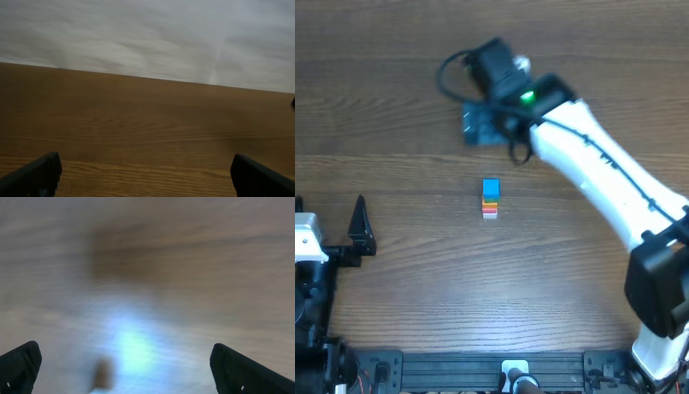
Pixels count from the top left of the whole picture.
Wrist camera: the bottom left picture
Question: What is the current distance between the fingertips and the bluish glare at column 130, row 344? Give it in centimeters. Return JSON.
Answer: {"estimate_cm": 14}

